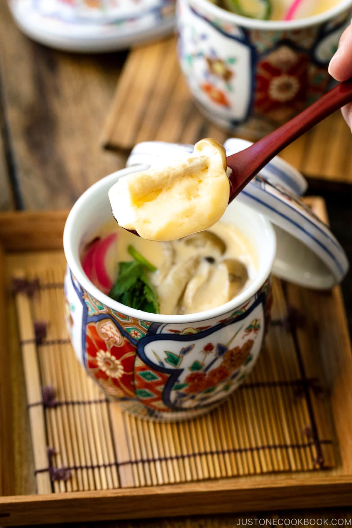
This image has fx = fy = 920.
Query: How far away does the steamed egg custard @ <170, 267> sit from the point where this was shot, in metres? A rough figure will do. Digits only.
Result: 0.36
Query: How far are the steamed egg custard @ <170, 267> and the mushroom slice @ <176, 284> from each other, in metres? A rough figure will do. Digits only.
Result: 0.01
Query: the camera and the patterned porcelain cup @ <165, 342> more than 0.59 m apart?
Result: no
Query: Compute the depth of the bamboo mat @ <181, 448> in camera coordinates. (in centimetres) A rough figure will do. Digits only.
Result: 37
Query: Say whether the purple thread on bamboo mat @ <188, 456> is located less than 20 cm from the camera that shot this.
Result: no
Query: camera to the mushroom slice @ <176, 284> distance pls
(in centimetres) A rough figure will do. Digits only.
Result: 36
